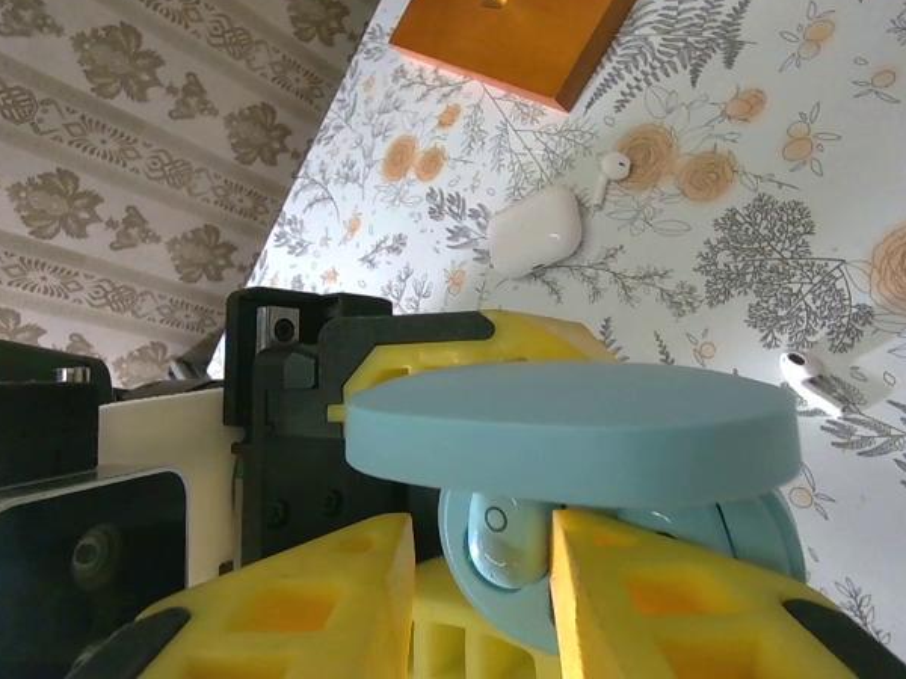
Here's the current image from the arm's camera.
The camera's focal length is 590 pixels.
Is the target, the earbud located at 802,370, left or right of where the fingers are? Return JSON.
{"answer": "right"}
Which vertical adjustment, up or down in the camera picture, aims the jaws straight at the orange board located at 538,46? Return JSON.
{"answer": "up"}
Along the line the hand is pointing, how far ahead of the fingertips does the orange board lie, in mm? A rough figure will do. Return JSON.
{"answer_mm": 347}
Figure out whether the orange board lies left or right of the hand. Return JSON.
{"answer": "right"}
